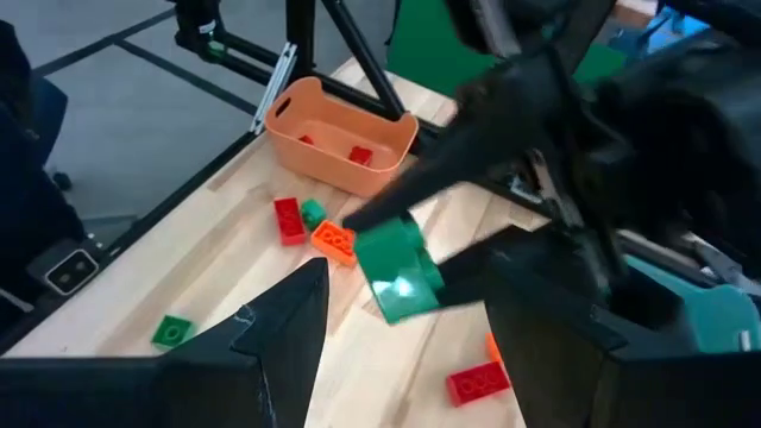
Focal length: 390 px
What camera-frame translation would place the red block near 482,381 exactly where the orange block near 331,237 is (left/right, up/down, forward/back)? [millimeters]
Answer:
Left: 174 mm; up: 151 mm; forward: 84 mm.
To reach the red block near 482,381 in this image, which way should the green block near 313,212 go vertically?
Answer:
Down.
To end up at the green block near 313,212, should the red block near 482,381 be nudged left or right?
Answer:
Left.
